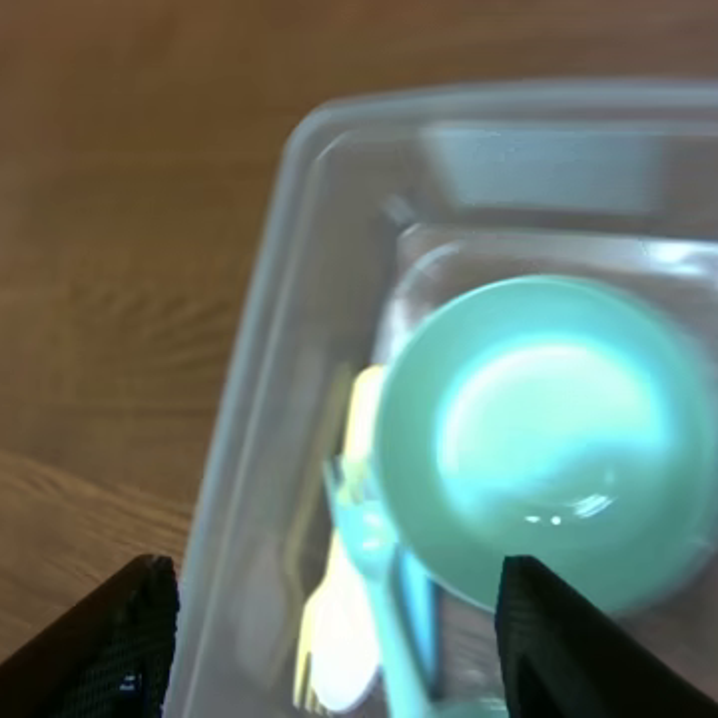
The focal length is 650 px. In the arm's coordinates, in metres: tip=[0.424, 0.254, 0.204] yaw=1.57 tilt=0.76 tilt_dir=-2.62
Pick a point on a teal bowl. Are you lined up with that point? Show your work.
Teal bowl: at (555, 425)
Spot straight below the gripper: (527, 533)
Offset right in the image ≈ 0.013 m
Offset up in the image ≈ 0.043 m
Image right, in the arm's axes = (cos(yaw), sin(yaw)) = (cos(1.57), sin(1.57)) = (0.001, 1.000)
Image up, in the arm's axes = (-sin(yaw), cos(yaw)) = (-1.000, 0.001)
Move = offset right × image right + offset up × image up = 0.013 × (0.001, 1.000) + 0.043 × (-1.000, 0.001) = (-0.043, 0.013) m
Target = tip + move = (0.424, 0.254) + (-0.043, 0.013) = (0.381, 0.267) m
Distance to move = √((-0.043)² + 0.013²) = 0.045 m
Lined up (within 0.02 m)? 0.045 ≥ 0.02, so no
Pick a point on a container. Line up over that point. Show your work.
Container: at (675, 190)
Spot straight below the gripper: (527, 533)
Offset right in the image ≈ 0.064 m
Offset up in the image ≈ 0.126 m
Image right, in the arm's axes = (cos(yaw), sin(yaw)) = (cos(1.57), sin(1.57)) = (0.001, 1.000)
Image up, in the arm's axes = (-sin(yaw), cos(yaw)) = (-1.000, 0.001)
Move = offset right × image right + offset up × image up = 0.064 × (0.001, 1.000) + 0.126 × (-1.000, 0.001) = (-0.126, 0.064) m
Target = tip + move = (0.424, 0.254) + (-0.126, 0.064) = (0.298, 0.318) m
Distance to move = √((-0.126)² + 0.064²) = 0.141 m
Lined up before the move (within 0.02 m)? 0.141 ≥ 0.02, so no
